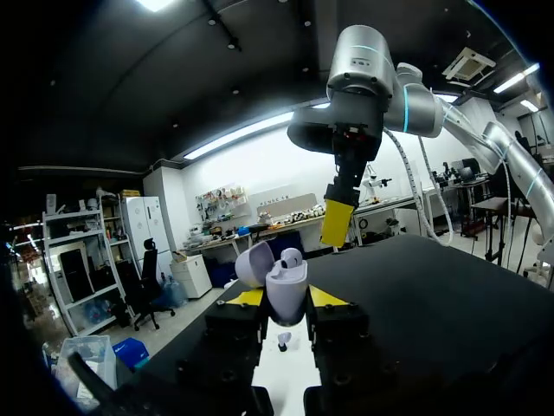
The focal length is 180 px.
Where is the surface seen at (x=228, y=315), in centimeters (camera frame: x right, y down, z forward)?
(-2.8, 4.4, 7.1)

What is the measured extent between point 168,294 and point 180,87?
10.305 feet

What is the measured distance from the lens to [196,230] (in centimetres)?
332.6

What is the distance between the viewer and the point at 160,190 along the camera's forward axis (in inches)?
118.43

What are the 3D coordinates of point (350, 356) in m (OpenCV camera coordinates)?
(0.023, 0.052, 0.052)

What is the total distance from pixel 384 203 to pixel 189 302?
307.9cm

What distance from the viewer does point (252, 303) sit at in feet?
0.284

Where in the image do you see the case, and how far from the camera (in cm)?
[286, 293], 9.6 cm

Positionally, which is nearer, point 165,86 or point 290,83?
point 165,86

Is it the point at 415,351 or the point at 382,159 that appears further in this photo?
the point at 382,159

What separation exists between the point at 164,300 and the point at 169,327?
2.044ft

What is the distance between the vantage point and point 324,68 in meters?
2.035

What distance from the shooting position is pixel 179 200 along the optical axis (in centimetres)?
338.6

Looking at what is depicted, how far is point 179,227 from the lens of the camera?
3201 millimetres

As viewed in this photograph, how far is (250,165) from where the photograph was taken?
10.784ft

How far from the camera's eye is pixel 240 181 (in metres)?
3.328

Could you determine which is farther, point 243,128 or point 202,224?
point 202,224

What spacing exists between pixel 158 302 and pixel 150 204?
5.872 feet
